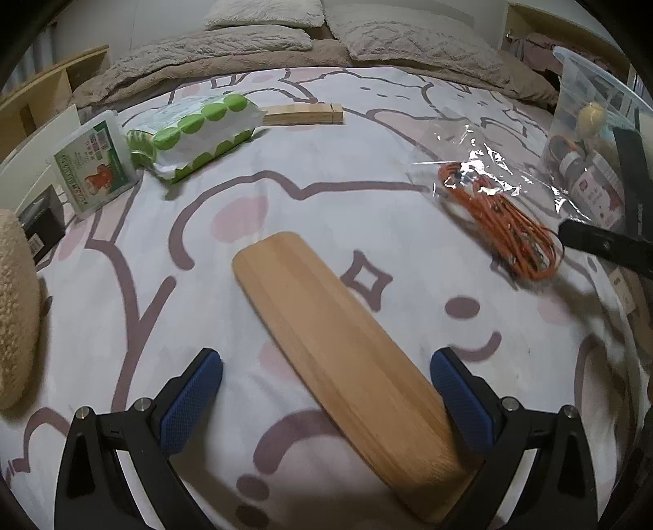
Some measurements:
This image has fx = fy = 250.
how far away is point (142, 379) from point (297, 332)
Give it in millimetres. Answer: 87 mm.
How much farther from the viewer is point (314, 105) than point (461, 472) (millimetres)? Answer: 187 mm.
Let me know the depth of point (142, 379). Give it in millimetres. Answer: 96 mm.
quick q: point (297, 332) under 50 mm from the cam? Yes or no? Answer: No.
What's the camera depth reading for point (238, 403) (millimetres)? Answer: 95 mm.
